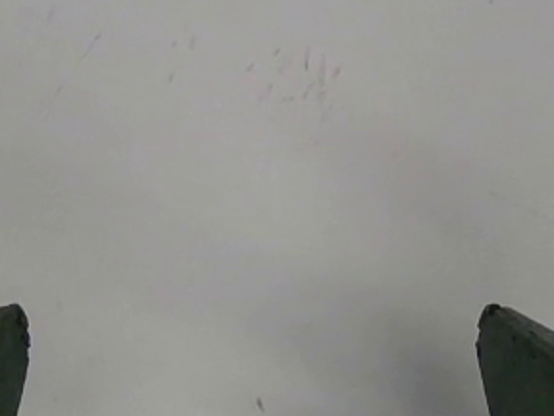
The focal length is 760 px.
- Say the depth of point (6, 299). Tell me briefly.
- The range from the camera to point (6, 299) is 356 mm.
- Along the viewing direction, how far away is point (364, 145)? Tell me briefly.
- The distance from the camera to point (364, 145) is 456 mm.
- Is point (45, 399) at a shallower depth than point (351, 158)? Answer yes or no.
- Yes
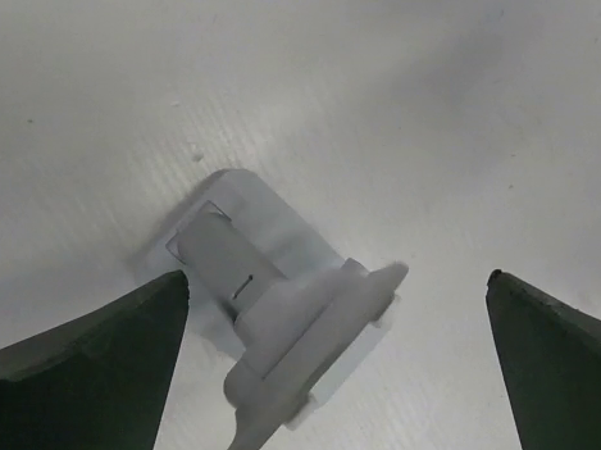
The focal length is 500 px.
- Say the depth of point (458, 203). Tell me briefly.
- The range from the camera to point (458, 203) is 266 mm.
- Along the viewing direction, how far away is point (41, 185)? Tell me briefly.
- The distance from the camera to point (41, 185) is 195 mm.
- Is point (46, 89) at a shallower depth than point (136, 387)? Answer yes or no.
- No
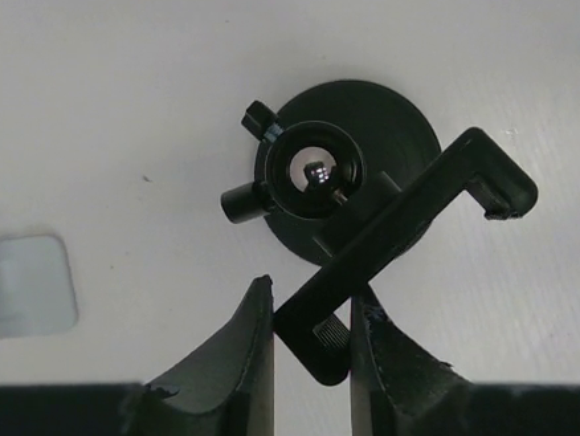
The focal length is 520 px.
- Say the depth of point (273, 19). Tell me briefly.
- The range from the camera to point (273, 19) is 313 mm.
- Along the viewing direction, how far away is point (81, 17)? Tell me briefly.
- The distance from the camera to point (81, 17) is 333 mm.
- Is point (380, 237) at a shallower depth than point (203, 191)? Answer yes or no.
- Yes
